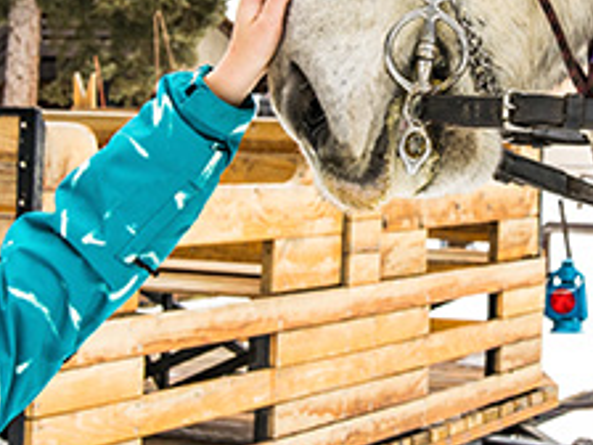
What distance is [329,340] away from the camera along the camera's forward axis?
167 inches

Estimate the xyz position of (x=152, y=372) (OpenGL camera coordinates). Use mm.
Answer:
(-557, -581, -5183)

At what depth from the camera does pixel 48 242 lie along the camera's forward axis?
1887 millimetres

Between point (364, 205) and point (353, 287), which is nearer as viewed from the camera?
point (364, 205)

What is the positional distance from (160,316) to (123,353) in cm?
17

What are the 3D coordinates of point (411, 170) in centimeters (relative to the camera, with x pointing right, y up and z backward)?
(15, 7, -168)

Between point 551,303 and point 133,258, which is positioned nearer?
point 133,258

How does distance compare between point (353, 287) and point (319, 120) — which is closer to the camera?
point (319, 120)

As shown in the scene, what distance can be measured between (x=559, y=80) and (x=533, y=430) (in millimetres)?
4654

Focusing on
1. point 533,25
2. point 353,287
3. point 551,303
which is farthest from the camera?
point 551,303

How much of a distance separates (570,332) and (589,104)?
8049 mm

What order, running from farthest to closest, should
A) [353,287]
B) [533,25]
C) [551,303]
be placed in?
[551,303] → [353,287] → [533,25]

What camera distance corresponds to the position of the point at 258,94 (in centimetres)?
194

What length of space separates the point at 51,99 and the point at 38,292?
18.9m

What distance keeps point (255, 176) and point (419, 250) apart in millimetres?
1822

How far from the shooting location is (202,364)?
6.61 m

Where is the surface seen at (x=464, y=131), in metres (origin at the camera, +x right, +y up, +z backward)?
(0.23, 0.12, -1.72)

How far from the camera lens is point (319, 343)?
165 inches

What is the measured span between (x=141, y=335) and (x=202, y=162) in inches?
65.8

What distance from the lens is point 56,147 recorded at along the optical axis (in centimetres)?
335

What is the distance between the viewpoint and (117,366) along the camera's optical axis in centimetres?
340

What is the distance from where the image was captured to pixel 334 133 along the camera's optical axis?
167 cm

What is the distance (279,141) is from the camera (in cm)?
620
